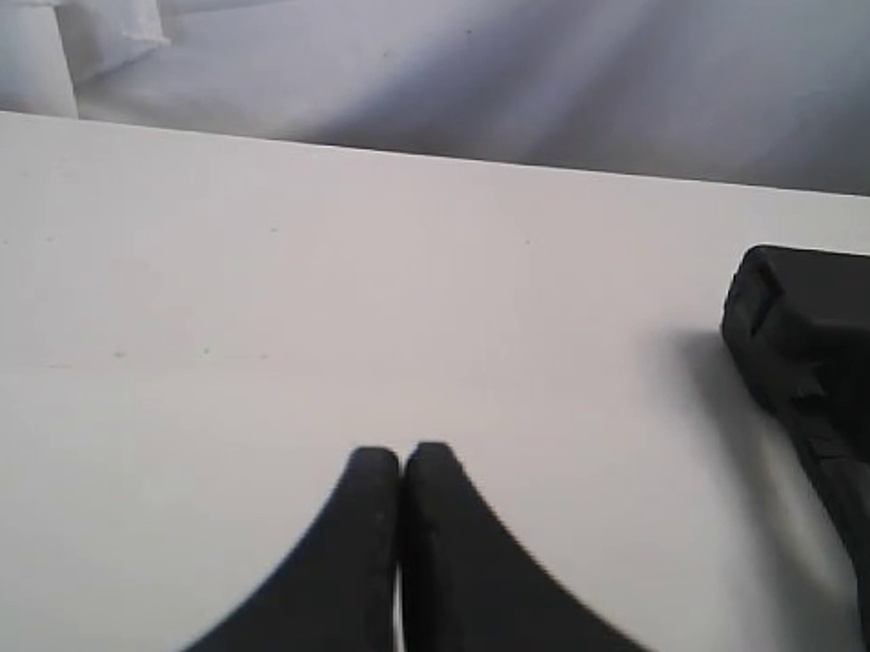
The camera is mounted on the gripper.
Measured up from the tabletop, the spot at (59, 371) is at 0 millimetres.
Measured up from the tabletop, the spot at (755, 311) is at 38 millimetres.
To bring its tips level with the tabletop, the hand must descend 180 millimetres.
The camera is 271 millimetres above the tabletop.
